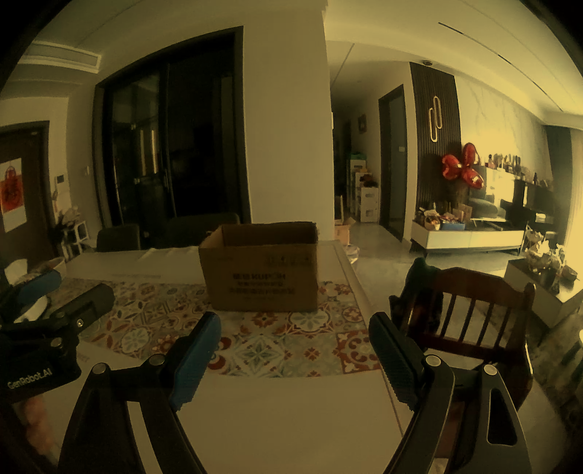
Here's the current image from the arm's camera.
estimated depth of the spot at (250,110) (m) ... 1.29
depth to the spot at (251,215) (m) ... 1.58
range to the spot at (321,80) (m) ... 1.21
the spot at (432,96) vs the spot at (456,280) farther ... spot at (432,96)
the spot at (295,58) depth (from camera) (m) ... 1.14
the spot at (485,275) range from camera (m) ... 0.39
